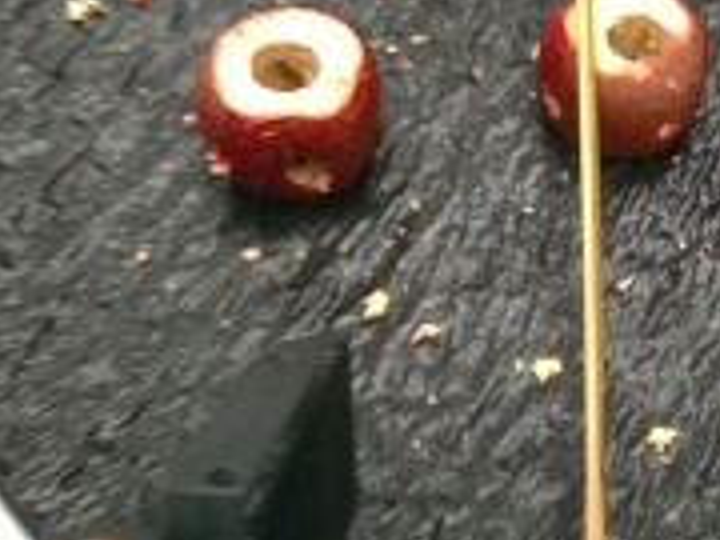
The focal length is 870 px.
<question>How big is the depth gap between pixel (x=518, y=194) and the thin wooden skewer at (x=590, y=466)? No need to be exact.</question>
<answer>3 centimetres</answer>
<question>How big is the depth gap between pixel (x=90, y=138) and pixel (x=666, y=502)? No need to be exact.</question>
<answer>4 centimetres</answer>
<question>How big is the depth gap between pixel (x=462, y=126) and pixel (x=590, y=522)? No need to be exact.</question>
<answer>4 centimetres</answer>
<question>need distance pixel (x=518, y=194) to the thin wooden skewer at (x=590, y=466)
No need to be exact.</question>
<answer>5 centimetres</answer>
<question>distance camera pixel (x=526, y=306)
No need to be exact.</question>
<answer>14 centimetres</answer>
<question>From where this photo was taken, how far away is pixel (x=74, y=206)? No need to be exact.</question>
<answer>15 centimetres</answer>
